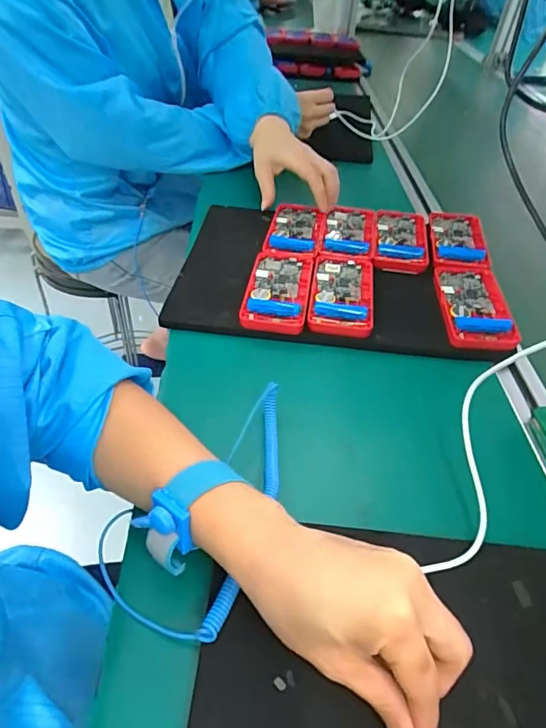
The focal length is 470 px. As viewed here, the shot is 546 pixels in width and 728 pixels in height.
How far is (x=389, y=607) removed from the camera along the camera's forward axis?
205 millimetres

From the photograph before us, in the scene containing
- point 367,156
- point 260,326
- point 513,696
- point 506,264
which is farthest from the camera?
point 506,264

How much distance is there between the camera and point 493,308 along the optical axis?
0.48 metres

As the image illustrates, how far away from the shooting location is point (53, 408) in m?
0.29

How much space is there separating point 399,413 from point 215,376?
0.18 meters

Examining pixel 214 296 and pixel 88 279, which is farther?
pixel 88 279

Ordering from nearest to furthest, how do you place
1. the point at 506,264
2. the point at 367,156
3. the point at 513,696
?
the point at 513,696 < the point at 367,156 < the point at 506,264

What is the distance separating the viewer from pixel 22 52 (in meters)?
0.58

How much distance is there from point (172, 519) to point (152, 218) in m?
0.71

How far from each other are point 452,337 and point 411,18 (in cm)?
194.1

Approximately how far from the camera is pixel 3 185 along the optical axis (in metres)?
1.74

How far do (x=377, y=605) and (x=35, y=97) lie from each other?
2.441 feet

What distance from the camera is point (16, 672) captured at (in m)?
0.27

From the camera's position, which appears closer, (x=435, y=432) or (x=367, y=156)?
(x=435, y=432)

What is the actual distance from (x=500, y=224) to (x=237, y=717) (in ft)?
6.13

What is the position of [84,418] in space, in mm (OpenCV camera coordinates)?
(-114, 33, 287)

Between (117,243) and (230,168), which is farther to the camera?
(117,243)

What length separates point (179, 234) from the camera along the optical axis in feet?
2.96

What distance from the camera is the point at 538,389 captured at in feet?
1.49

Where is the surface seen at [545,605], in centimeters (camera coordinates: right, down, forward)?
(16.4, 14.6, 28.5)

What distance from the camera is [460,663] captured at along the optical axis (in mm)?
226

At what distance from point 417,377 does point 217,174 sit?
0.47 metres

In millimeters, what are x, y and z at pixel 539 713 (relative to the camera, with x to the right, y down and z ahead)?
(139, 182, 246)
